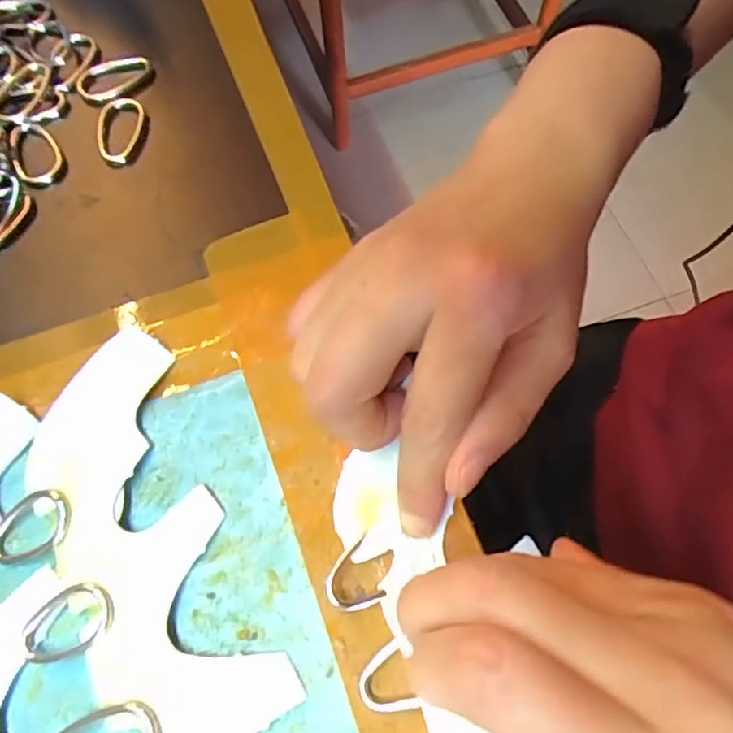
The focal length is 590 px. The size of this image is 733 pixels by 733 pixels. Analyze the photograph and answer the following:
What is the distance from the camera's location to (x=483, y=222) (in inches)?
6.85

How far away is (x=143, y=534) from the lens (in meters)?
0.188

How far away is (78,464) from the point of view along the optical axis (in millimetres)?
195

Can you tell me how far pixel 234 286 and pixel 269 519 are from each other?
8.9cm

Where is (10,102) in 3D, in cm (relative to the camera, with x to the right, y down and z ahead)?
(-15.7, -11.6, 26.0)

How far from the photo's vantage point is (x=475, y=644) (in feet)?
0.377

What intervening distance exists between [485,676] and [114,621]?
0.121 metres

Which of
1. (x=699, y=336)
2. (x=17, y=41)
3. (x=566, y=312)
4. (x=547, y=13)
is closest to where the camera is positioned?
(x=566, y=312)

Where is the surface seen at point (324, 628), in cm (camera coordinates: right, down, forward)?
(-1.3, 8.1, 18.1)

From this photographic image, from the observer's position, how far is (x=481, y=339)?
15.9 centimetres

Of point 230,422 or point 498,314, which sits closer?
point 498,314

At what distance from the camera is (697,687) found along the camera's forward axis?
110 millimetres

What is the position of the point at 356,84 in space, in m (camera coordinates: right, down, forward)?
(-0.018, -0.492, 1.027)

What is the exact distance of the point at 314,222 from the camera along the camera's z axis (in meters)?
0.235

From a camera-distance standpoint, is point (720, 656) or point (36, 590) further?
point (36, 590)

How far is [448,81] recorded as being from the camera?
4.106 feet

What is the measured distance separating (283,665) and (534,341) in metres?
0.123

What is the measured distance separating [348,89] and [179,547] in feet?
3.283

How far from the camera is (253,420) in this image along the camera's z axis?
0.676 feet

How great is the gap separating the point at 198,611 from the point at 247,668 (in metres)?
0.023

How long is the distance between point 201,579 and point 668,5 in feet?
0.900

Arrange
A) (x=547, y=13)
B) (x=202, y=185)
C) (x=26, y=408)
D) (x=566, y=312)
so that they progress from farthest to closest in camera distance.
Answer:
(x=547, y=13), (x=202, y=185), (x=26, y=408), (x=566, y=312)
